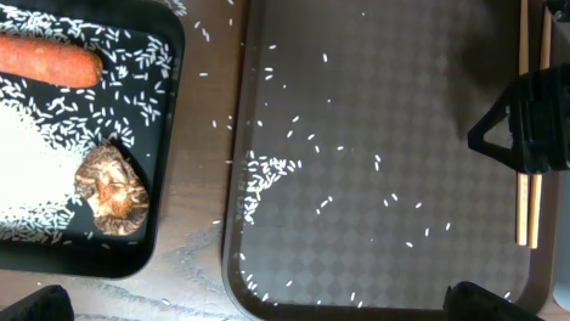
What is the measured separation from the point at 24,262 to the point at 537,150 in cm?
35.6

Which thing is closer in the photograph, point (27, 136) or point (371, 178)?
point (27, 136)

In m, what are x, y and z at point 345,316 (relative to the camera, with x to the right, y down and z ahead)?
(0.050, 0.129, 0.328)

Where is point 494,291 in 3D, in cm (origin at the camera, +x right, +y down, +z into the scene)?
(18.7, 11.8, 36.4)

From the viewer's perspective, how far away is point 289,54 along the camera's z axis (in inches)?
12.67

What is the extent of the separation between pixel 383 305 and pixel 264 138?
0.174m

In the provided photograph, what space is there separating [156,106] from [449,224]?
267 millimetres

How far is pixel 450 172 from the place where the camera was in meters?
0.356

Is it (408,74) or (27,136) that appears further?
(408,74)

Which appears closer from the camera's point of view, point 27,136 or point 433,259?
point 27,136

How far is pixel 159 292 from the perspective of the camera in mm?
295

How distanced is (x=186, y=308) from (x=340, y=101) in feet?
0.677

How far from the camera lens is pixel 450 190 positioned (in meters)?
0.356

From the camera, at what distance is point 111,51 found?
288 millimetres

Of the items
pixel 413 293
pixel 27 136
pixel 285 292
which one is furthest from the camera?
pixel 413 293

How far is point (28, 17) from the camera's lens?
0.273 metres

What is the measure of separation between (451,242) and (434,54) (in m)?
0.166

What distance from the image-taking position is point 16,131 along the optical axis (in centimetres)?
27.0

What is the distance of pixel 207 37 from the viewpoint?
0.308 m

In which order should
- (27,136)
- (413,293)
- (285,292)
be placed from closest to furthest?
(27,136) → (285,292) → (413,293)

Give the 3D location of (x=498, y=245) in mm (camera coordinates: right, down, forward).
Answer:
(192, 76, 367)

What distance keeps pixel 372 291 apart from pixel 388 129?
137 mm

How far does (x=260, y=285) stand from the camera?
1.024 ft
